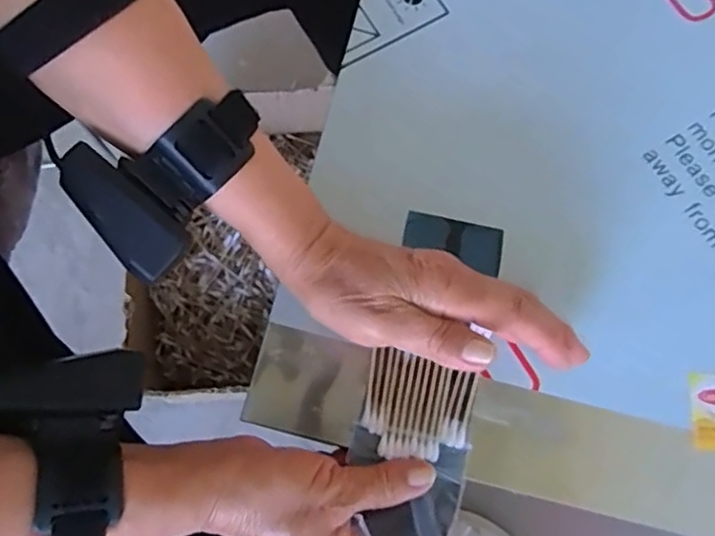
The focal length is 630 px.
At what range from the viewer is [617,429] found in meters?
0.362

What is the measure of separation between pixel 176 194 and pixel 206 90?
52 millimetres

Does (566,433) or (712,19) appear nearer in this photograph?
(566,433)

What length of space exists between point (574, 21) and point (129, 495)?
0.400 metres

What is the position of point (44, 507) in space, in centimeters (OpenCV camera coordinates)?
(-13.2, 10.1, 26.6)

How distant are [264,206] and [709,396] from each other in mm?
276

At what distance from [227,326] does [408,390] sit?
43.9cm

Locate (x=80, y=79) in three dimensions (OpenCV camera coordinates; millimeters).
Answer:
(-123, -83, 279)

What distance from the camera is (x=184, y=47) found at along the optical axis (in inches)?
11.44

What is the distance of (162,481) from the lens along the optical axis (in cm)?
29.3

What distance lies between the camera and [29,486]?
0.268m

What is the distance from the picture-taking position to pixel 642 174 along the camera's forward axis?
1.320 feet

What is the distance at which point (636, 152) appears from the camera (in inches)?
15.91

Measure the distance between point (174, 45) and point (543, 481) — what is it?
0.974 ft

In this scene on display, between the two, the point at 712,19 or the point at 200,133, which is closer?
the point at 200,133

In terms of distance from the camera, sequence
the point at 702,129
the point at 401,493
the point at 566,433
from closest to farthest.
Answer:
the point at 401,493
the point at 566,433
the point at 702,129

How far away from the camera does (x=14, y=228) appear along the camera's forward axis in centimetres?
41.8

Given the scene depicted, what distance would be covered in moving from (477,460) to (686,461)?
0.118 metres

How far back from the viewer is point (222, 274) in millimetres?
742

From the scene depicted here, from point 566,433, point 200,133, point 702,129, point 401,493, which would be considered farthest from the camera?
point 702,129

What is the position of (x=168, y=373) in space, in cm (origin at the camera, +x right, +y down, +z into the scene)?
(-22.6, 12.5, 75.6)

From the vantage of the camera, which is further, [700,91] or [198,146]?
[700,91]

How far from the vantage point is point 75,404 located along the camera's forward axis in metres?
0.298
